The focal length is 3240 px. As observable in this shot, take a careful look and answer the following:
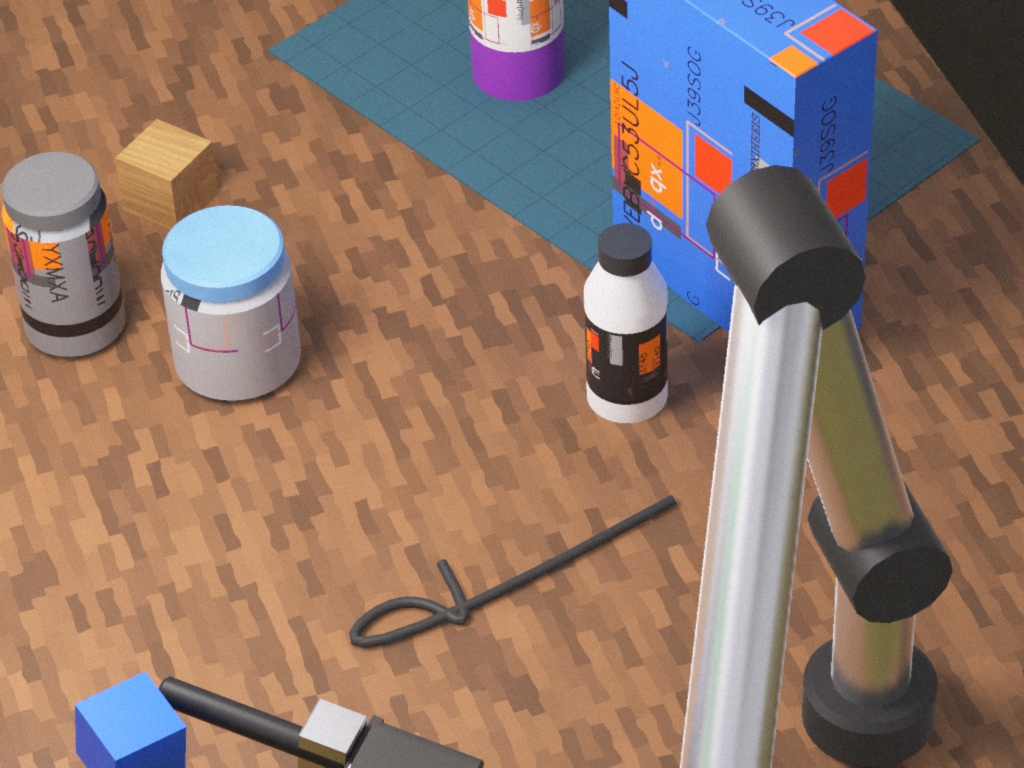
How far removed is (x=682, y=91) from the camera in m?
1.819

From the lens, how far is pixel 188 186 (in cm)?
198.1

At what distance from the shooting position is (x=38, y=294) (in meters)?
1.877

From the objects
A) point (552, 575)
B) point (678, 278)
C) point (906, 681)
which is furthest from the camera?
point (678, 278)

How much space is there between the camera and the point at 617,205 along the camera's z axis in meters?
1.941

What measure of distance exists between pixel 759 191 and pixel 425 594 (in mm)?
427

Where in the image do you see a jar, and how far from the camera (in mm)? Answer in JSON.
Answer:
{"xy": [230, 303], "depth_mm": 1830}

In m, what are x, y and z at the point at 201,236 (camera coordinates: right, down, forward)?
(-0.177, -0.084, 1.847)

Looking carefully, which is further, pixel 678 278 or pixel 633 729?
pixel 678 278

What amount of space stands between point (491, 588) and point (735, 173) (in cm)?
27.2

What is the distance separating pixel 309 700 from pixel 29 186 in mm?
350

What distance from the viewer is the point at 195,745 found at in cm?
170.6

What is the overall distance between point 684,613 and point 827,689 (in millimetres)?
115

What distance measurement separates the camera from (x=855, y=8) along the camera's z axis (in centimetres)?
212.3

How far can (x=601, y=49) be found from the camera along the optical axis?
82.67 inches

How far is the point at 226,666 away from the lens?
1.744 m

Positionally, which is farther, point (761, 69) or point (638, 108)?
point (638, 108)

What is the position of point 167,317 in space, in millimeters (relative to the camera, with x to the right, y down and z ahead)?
(-199, -38, 1869)
